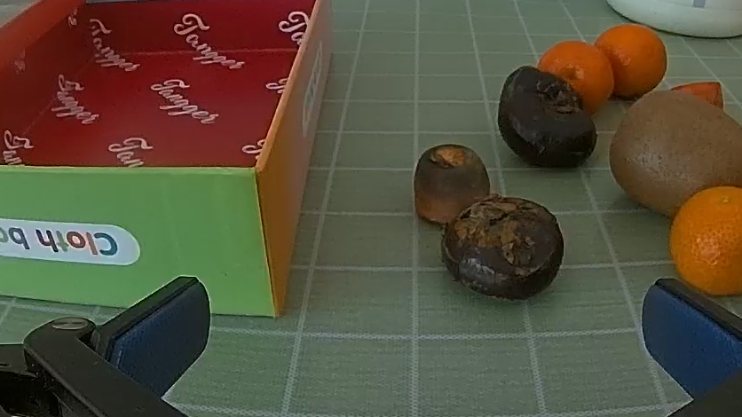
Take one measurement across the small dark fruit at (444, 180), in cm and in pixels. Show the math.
Physical size ≈ 3.0 cm
Endpoints: (414, 201), (479, 157)
Size in pixels = √((479 − 414)² + (201 − 157)²) = 78 px
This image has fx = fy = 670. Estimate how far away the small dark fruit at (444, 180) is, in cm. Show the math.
Depth = focal length × physical size ÷ size in pixels = 670 × 3.0 ÷ 78 = 25.8 cm
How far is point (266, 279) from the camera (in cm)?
19.9
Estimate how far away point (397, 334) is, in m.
0.206
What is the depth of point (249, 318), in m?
0.209
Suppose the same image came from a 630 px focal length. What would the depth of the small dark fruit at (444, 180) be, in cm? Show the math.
Depth = focal length × physical size ÷ size in pixels = 630 × 3.0 ÷ 78 = 24.2 cm
